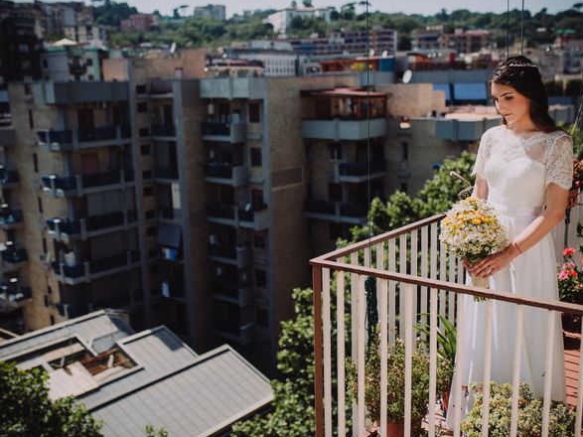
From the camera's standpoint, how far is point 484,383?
3.22 metres

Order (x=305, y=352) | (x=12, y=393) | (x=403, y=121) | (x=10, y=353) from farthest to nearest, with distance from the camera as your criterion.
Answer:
1. (x=403, y=121)
2. (x=10, y=353)
3. (x=305, y=352)
4. (x=12, y=393)

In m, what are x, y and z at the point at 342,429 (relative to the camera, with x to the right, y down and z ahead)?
(0.31, 1.31, 3.88)

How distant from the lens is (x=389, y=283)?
4243mm

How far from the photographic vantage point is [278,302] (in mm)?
28817

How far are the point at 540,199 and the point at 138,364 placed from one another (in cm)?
1690

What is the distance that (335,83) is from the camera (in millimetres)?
29808

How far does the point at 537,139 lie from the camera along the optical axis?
385cm

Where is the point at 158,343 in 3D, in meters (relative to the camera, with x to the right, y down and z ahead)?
(-4.29, 4.01, 20.22)

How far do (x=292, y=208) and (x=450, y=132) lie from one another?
8121 mm

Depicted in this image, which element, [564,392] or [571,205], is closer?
[564,392]

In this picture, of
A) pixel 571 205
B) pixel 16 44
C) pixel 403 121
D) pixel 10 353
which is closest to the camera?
pixel 571 205

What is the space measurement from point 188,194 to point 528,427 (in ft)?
87.4

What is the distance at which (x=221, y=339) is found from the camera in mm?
30732

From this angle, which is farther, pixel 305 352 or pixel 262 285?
pixel 262 285

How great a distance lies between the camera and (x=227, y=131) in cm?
2761

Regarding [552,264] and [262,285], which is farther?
[262,285]

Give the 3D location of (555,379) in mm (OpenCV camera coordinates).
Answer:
(1702, 1040, 4000)

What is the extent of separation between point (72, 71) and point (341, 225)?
33108 mm

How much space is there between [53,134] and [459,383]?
27090 millimetres

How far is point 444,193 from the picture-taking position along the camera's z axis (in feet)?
54.4

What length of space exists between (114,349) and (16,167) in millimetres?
14923

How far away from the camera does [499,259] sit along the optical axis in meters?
3.75
